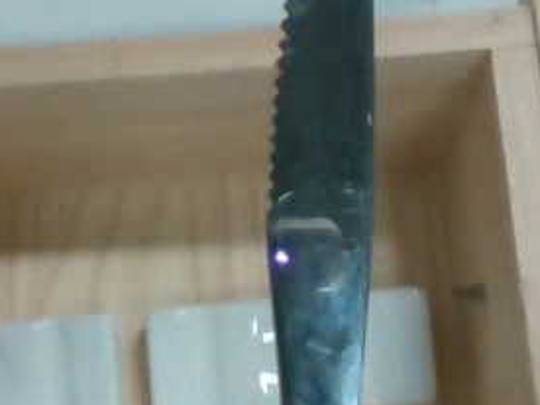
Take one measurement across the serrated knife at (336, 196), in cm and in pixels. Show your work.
Real span ≈ 1.6 cm
Edges: (270, 196), (374, 196)
Apparent span = 374 - 270 = 104 px
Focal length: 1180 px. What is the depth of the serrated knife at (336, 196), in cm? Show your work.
Distance from the camera = focal length × real span / apparent span = 1180 × 1.6 / 104 = 18.2 cm
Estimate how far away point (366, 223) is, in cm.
17.9
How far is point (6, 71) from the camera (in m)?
0.42
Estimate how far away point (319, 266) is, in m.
0.18
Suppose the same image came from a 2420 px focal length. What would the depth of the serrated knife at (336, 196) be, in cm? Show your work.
Distance from the camera = focal length × real span / apparent span = 2420 × 1.6 / 104 = 37.2 cm
